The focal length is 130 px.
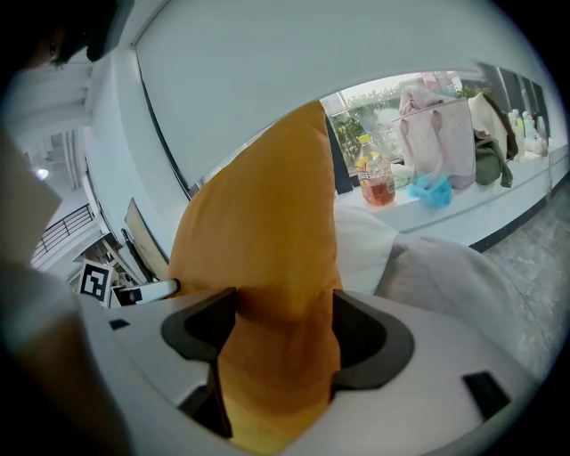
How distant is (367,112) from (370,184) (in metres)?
0.596

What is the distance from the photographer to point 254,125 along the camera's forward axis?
1.624ft

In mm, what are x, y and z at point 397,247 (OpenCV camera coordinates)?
(179, 33, 177)

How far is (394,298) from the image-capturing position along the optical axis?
0.472 ft

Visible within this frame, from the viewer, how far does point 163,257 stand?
0.869m

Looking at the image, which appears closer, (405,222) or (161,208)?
(405,222)

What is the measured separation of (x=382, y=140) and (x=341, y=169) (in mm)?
404

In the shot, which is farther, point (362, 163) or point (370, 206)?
point (370, 206)

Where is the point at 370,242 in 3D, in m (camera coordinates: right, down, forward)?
(0.143, 0.027, 0.202)

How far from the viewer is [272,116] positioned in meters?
0.456

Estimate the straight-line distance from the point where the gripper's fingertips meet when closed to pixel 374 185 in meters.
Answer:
0.381

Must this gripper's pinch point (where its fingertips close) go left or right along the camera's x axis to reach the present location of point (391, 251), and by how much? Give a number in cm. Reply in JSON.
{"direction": "right", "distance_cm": 18.1}

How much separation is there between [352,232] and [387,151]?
29.67 inches

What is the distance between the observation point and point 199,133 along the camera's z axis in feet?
1.908

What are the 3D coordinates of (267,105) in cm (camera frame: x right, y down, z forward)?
(-7.1, -49.4, 43.7)

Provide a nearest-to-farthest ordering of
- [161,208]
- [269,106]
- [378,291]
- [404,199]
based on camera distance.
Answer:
[378,291] < [404,199] < [269,106] < [161,208]

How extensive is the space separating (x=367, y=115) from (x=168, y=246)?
150.8cm

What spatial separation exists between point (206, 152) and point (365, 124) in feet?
2.992

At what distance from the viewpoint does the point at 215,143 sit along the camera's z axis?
0.592m

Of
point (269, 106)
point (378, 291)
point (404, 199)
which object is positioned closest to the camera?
point (378, 291)

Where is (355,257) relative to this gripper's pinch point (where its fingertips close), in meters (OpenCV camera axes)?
(0.123, -0.002, 0.097)

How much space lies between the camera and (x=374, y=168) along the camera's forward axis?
310 millimetres

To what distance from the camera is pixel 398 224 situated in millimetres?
339

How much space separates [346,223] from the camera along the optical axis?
240 millimetres

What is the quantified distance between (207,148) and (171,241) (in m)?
0.625

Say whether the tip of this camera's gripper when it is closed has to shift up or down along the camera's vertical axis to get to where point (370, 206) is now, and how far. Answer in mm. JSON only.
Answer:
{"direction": "up", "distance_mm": 118}

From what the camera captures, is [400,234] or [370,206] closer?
[400,234]
